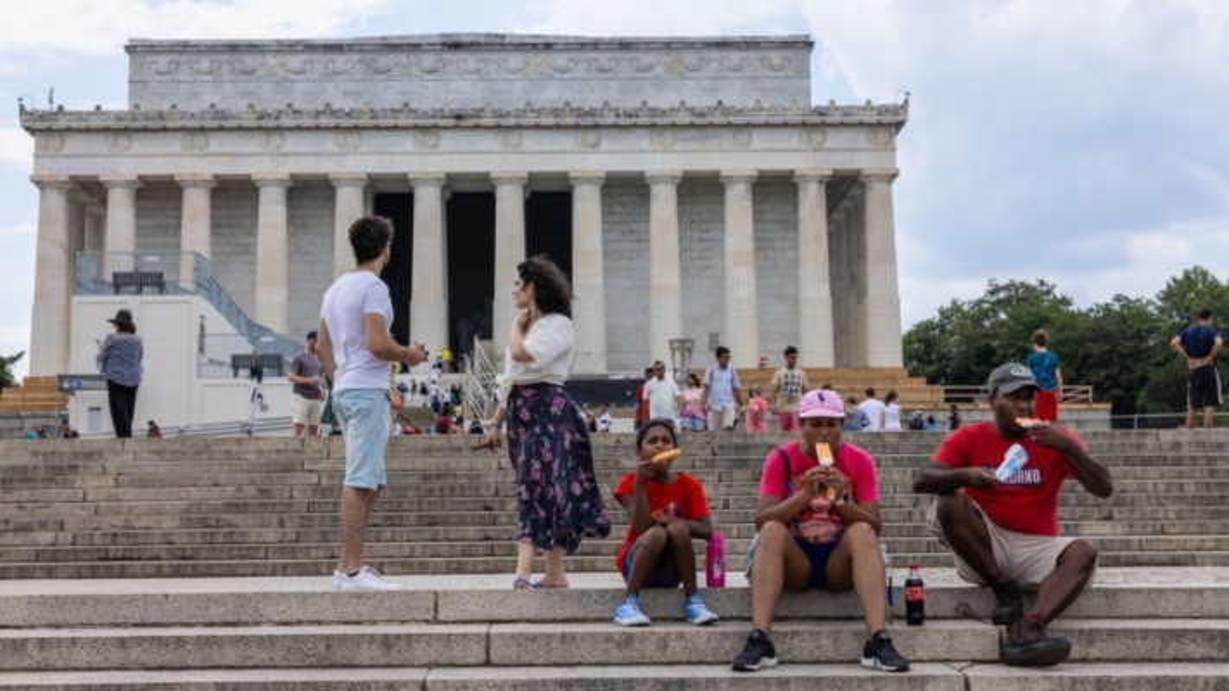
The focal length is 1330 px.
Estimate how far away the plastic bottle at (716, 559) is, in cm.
902.3
